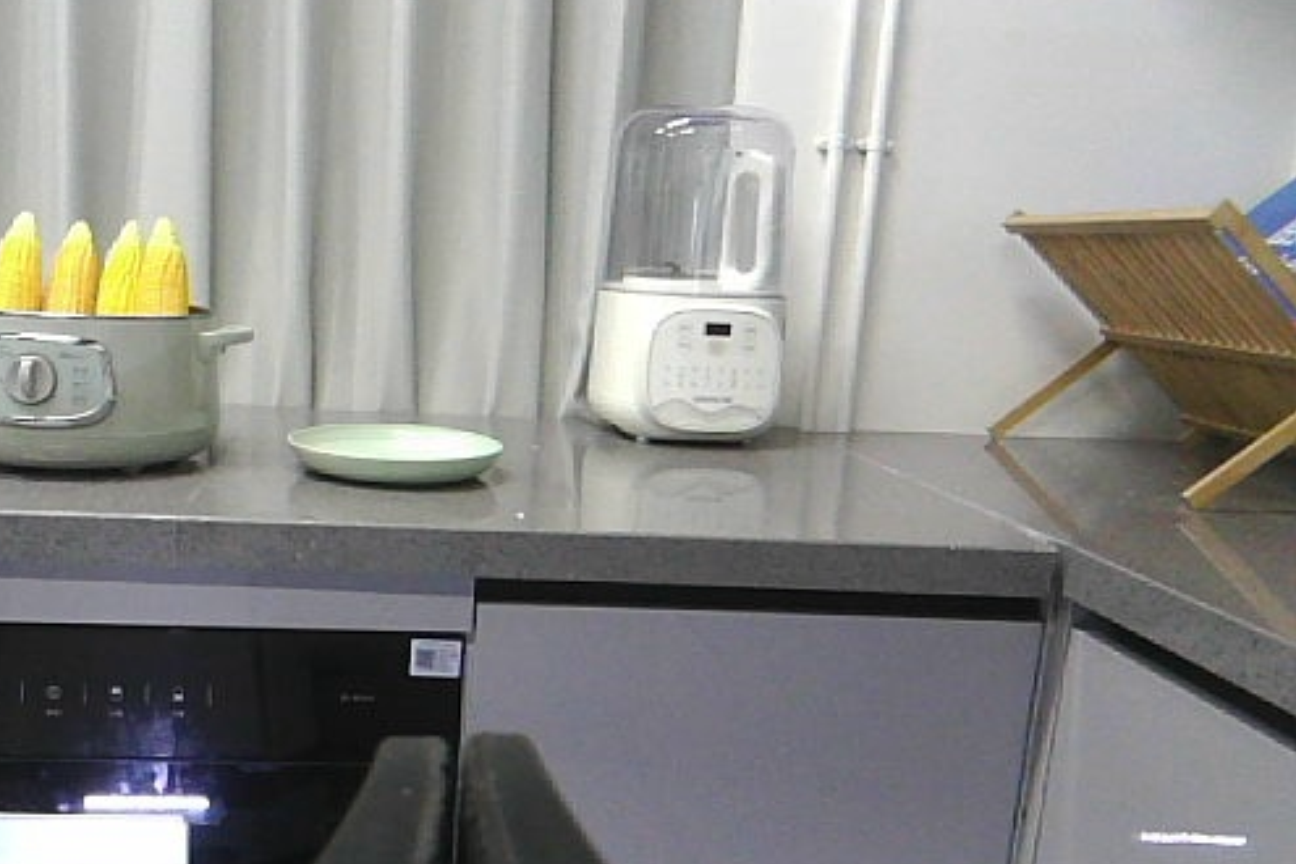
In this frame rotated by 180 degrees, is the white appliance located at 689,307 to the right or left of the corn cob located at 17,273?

left

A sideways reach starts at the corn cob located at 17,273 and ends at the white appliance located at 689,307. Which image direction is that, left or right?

right

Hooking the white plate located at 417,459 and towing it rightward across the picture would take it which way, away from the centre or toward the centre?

toward the centre

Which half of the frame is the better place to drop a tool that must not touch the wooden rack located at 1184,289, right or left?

left

